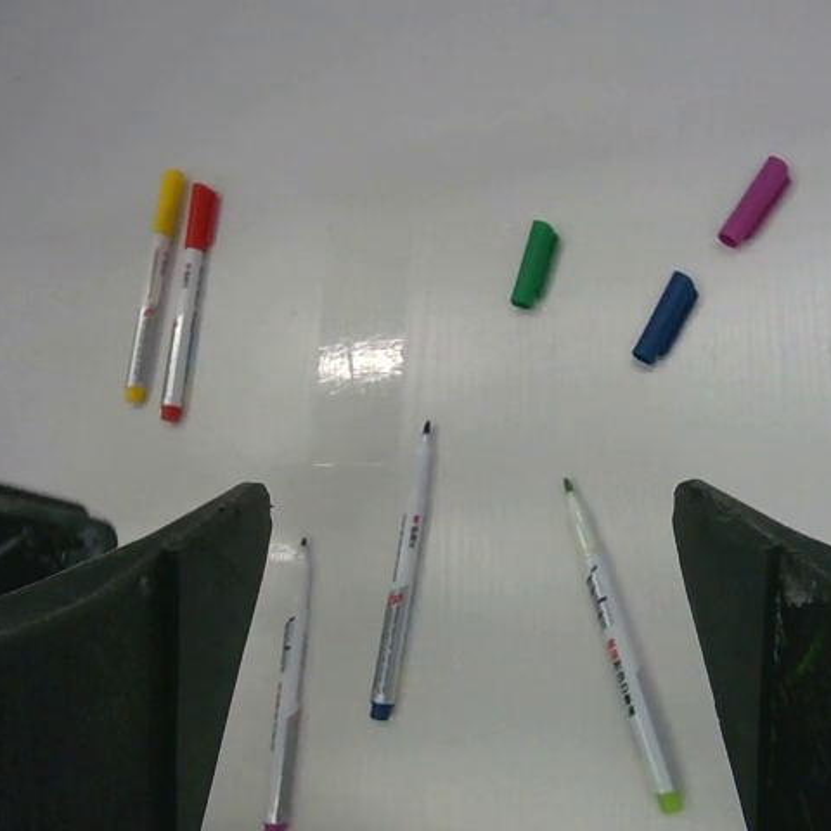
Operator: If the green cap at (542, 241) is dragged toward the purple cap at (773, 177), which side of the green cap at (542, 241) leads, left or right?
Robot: right
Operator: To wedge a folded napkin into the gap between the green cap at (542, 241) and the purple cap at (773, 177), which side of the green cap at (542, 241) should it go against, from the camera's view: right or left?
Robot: right
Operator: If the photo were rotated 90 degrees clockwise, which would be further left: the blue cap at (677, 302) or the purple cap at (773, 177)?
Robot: the blue cap
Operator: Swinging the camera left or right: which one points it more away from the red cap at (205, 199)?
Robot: right
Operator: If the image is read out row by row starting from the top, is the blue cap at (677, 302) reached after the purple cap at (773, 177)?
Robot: yes
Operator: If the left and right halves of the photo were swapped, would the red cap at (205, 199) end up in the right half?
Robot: yes
